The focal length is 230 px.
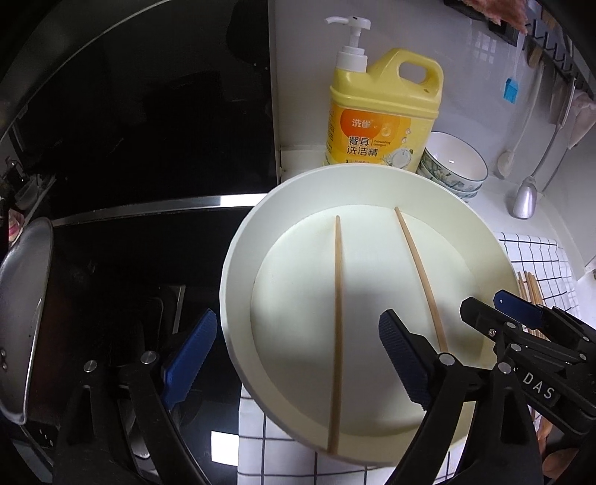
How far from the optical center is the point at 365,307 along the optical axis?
8.11 inches

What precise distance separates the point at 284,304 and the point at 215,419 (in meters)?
0.13

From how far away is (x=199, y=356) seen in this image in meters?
0.09

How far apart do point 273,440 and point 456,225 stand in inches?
12.04

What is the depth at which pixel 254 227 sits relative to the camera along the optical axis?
201mm

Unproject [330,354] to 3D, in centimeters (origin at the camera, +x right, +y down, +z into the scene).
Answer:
(2.8, 9.0, 18.1)

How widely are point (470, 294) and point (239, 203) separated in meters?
0.33

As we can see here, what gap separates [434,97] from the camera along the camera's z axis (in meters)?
0.19

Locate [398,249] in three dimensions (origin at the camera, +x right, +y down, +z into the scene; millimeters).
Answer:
(114, 0, 243)

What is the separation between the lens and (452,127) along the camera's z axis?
0.937 feet

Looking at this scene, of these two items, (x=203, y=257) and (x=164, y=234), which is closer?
(x=203, y=257)

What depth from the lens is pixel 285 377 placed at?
16.9 cm

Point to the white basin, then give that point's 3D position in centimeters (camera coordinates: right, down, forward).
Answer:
(238, 261), at (-4.9, 1.0, 18.3)

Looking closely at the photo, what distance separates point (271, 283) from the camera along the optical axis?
0.22 m

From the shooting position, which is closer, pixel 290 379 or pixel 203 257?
pixel 290 379

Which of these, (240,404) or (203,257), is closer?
(240,404)

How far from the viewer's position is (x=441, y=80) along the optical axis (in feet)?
0.58

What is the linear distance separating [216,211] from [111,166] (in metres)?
0.19
